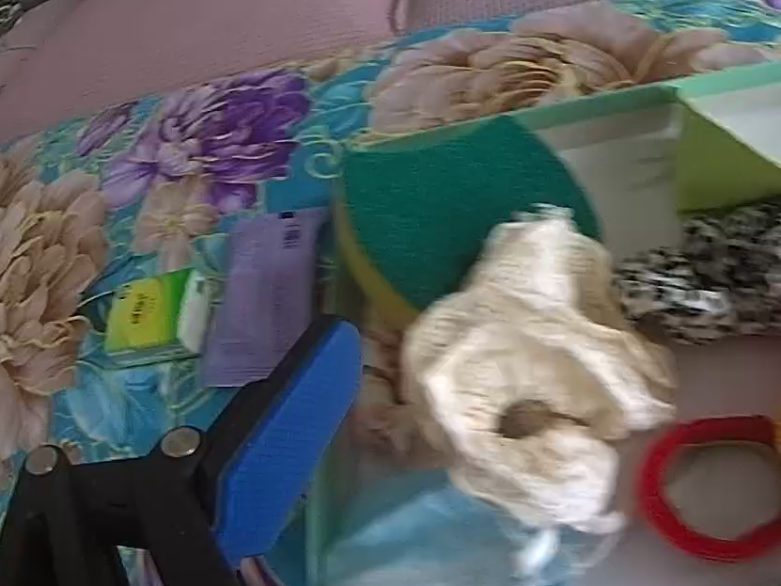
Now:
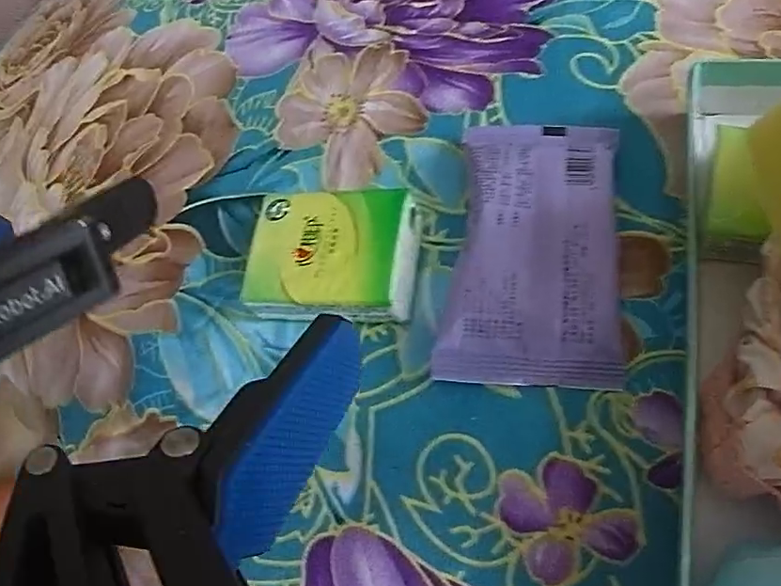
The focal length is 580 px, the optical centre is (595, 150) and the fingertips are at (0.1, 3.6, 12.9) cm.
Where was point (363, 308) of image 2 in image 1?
[168, 346]
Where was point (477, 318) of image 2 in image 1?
[225, 342]
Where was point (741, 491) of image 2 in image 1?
[367, 441]
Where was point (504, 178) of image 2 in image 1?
[245, 251]
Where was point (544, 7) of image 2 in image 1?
[298, 123]
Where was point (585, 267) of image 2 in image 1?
[289, 303]
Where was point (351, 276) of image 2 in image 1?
[158, 325]
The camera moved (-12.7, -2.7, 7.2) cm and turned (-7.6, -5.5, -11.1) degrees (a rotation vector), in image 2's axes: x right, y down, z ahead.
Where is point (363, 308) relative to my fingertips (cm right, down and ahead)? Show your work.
Same point in image 1: (168, 346)
Lens distortion: too large to triangulate
Depth by eye: about 17.9 cm
Right of the camera: about -7.8 cm
Down from the camera: about 5.3 cm
From the fingertips = (right, down, depth) - fingertips = (-7.8, 5.3, 17.9) - (0.1, 3.6, 12.9) = (-7.9, 1.7, 5.0) cm
Between the fingers? no
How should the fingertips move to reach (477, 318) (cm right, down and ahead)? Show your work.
Same point in image 1: (225, 342)
Lens distortion: too large to triangulate
Depth by eye: about 17.7 cm
Right of the camera: about -3.8 cm
Down from the camera: about 5.3 cm
From the fingertips = (right, down, depth) - fingertips = (-3.8, 5.3, 17.7) - (0.1, 3.6, 12.9) = (-3.9, 1.7, 4.8) cm
Between the fingers? no
